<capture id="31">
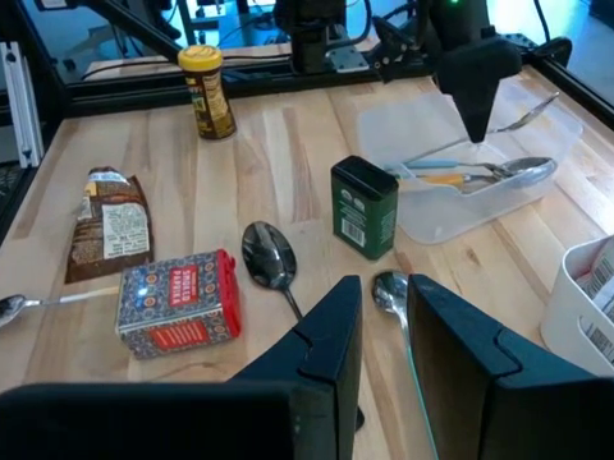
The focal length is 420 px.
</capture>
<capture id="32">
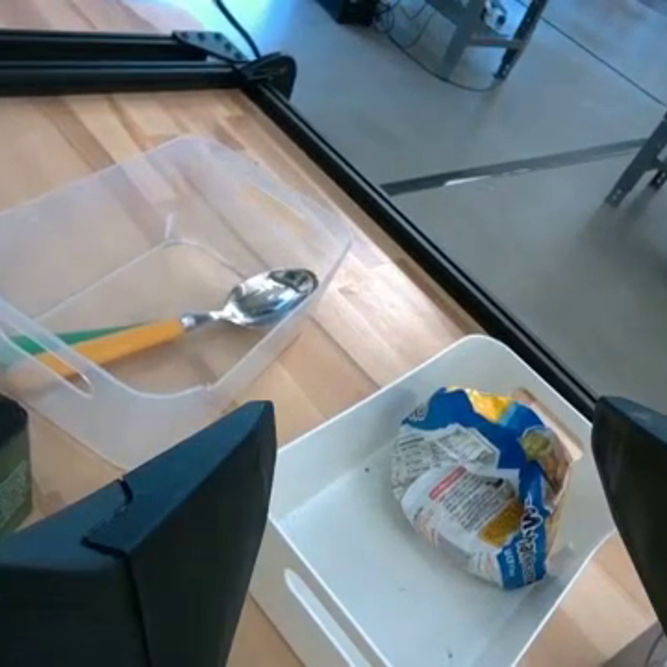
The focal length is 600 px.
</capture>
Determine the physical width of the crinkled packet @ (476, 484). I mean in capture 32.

8.8 cm.

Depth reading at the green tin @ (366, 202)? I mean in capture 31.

34.3 cm.

